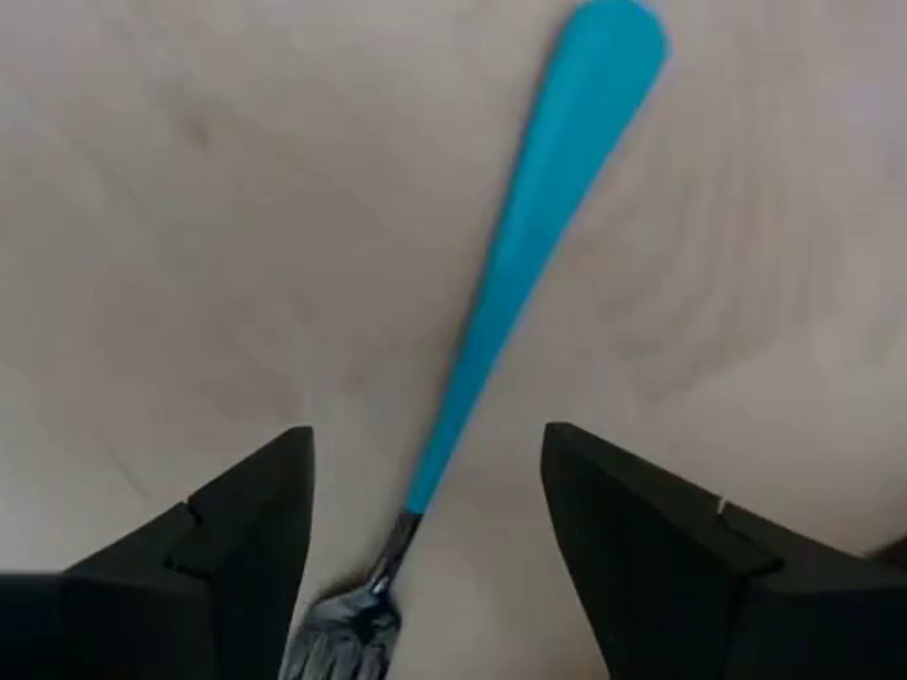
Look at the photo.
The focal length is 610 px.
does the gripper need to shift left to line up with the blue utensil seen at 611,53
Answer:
no
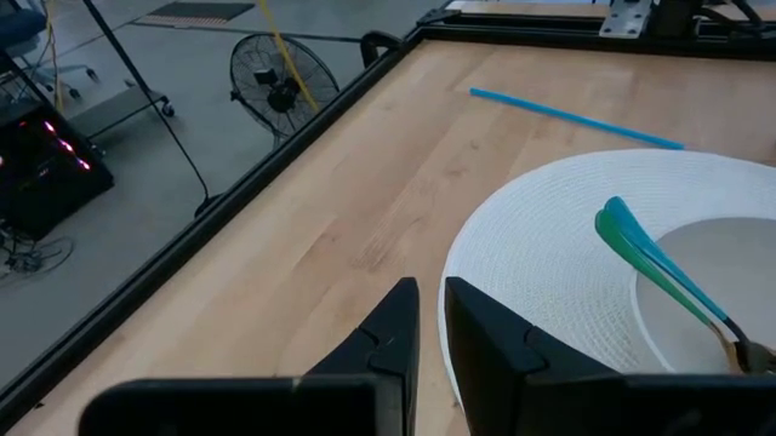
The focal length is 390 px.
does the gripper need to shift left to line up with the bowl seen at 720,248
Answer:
no
